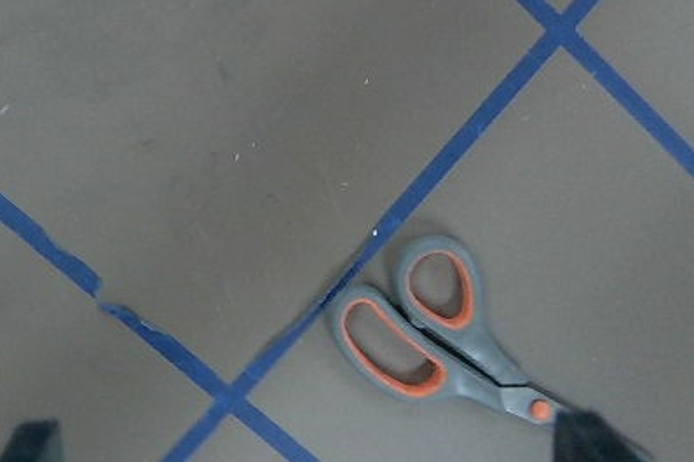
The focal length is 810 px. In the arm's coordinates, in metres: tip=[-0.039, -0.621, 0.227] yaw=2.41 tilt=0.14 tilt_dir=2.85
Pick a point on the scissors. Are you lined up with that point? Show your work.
Scissors: at (466, 363)
Spot straight below the gripper: (214, 242)
Offset right in the picture ≈ 0.122 m
Offset up in the picture ≈ -0.065 m
Picture right, in the arm's axes = (cos(yaw), sin(yaw)) = (cos(2.41), sin(2.41)) = (-0.744, 0.668)
Picture up, in the arm's axes = (-sin(yaw), cos(yaw)) = (-0.668, -0.744)
Move = offset right × picture right + offset up × picture up = 0.122 × (-0.744, 0.668) + (-0.065) × (-0.668, -0.744) = (-0.047, 0.130) m
Goal = tip + move = (-0.039, -0.621) + (-0.047, 0.130) = (-0.086, -0.491) m
Distance to move = √((-0.047)² + 0.130²) = 0.138 m
Lined up (within 0.02 m)? 0.138 ≥ 0.02, so no
